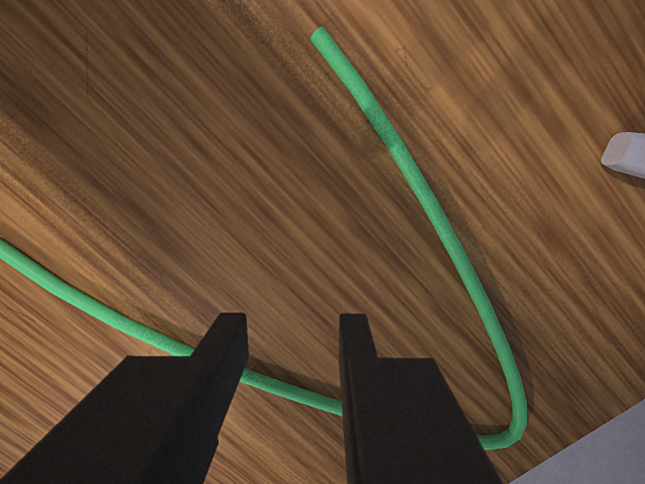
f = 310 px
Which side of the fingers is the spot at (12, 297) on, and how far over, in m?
left: 0.15 m
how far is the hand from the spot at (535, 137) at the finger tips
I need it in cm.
13 cm
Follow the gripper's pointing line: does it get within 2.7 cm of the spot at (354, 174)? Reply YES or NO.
NO
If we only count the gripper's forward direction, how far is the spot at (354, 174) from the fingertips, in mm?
52 mm
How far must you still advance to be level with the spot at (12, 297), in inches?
2 in
